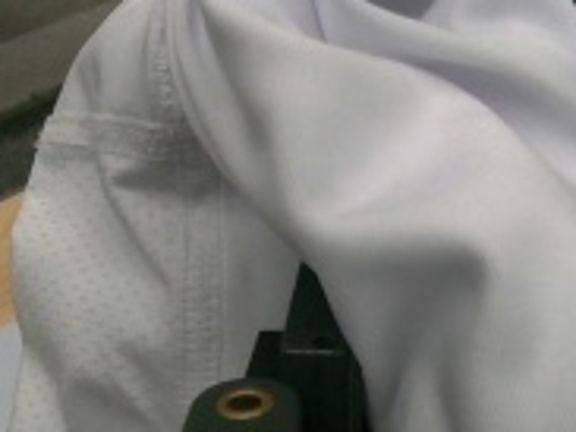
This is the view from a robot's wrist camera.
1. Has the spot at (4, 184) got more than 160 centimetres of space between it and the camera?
No
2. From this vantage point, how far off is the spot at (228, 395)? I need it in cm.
Approximately 8 centimetres
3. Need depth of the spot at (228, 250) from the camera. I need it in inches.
Approximately 4 inches
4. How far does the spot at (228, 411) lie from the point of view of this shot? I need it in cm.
Approximately 8 centimetres
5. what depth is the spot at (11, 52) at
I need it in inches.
Approximately 59 inches
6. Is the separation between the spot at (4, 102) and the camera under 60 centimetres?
No
